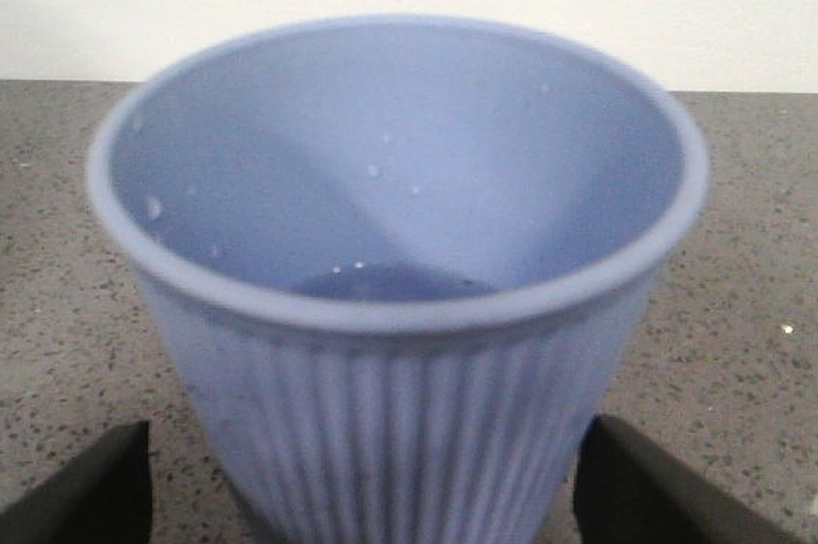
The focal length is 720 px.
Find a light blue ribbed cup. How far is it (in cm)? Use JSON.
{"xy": [392, 438], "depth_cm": 8.4}
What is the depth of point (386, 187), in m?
0.142
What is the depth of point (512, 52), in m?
0.124
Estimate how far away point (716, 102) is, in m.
0.339
